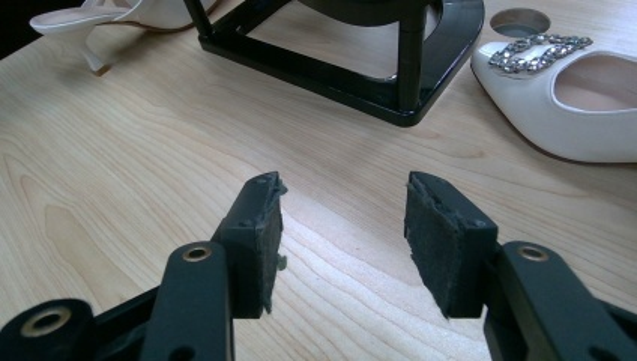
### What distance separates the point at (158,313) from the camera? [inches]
It's 2.1 in away.

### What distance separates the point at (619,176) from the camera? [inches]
It's 7.9 in away.

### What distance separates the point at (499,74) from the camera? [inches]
It's 8.9 in away.

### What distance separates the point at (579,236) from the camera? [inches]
It's 7.3 in away.

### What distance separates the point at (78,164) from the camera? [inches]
It's 11.6 in away.

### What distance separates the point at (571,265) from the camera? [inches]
It's 7.0 in away.

